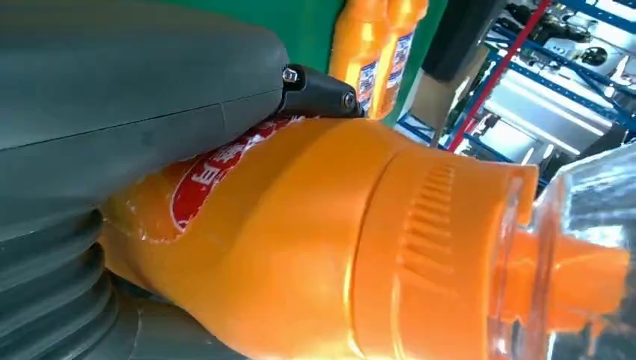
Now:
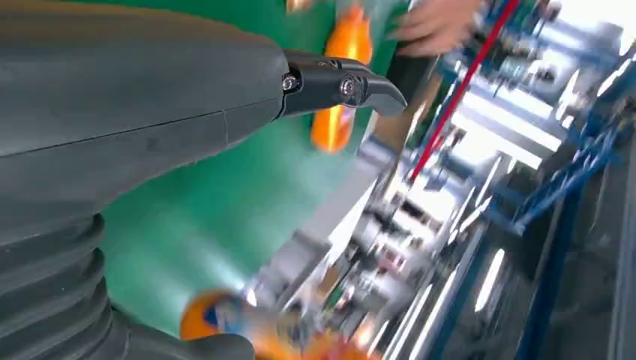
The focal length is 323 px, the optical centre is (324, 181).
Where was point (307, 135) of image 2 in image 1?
hidden
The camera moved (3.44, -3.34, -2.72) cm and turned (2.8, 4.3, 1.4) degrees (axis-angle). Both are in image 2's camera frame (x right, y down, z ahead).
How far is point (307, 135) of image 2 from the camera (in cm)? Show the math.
Match in image 1: hidden, so can't triangulate
Estimated depth ≈ 70.7 cm
